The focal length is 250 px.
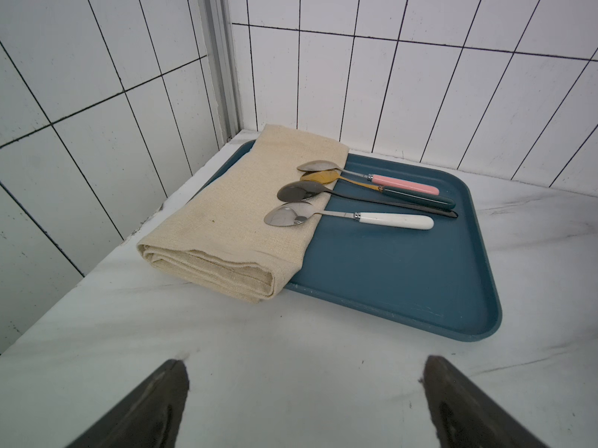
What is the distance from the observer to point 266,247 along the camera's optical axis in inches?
9.19

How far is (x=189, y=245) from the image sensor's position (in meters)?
0.214

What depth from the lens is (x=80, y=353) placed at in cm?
17.7

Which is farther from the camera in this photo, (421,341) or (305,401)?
(421,341)

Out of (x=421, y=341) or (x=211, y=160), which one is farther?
(x=211, y=160)

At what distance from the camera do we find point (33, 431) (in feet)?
0.476

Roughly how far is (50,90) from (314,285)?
302 mm

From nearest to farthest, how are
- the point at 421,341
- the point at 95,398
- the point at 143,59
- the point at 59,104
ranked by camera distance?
the point at 95,398
the point at 421,341
the point at 59,104
the point at 143,59

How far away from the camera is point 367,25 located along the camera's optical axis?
1.124ft

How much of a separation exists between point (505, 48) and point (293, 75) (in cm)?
28.0

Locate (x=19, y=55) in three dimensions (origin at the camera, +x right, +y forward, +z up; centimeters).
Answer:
(-24.2, 20.6, 13.6)

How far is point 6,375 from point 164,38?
0.366 meters

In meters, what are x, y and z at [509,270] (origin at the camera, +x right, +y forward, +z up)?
(0.208, 0.257, -0.043)

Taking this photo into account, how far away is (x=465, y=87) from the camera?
35.6 cm

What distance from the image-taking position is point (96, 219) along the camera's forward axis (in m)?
0.287

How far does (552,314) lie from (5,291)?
0.491 metres

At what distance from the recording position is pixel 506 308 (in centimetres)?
22.7

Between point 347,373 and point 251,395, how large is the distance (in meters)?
0.069

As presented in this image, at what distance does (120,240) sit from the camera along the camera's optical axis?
12.68 inches

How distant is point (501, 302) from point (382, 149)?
0.284 meters

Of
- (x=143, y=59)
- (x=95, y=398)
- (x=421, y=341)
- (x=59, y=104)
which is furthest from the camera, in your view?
(x=143, y=59)

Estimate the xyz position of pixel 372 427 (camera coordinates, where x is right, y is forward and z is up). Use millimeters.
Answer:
(46, 161, -121)
